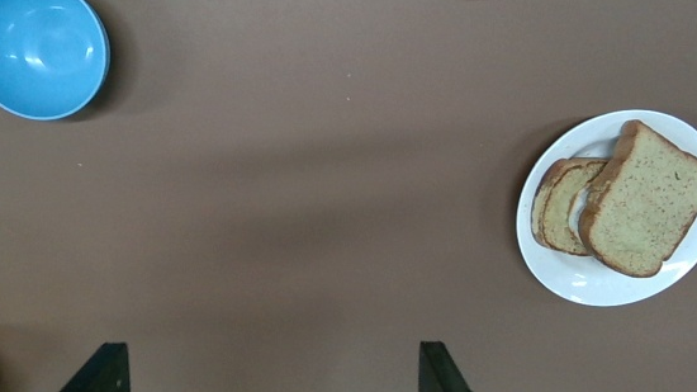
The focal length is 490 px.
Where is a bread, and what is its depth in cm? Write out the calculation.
Position in the image: (648, 196)
Edges: (602, 260), (675, 146)
Size in pixels = √((675 - 602)² + (260 - 146)²) = 135 px
True size ≈ 13.8 cm
Depth = focal length · true size / size in pixels = 490 · 13.8 / 135 = 50.1 cm
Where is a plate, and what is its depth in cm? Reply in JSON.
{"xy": [583, 280], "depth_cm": 55.7}
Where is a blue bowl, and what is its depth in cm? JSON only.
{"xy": [33, 39], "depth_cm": 49.5}
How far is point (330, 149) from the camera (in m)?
0.538
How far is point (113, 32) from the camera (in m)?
0.507
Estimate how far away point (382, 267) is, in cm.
57.1
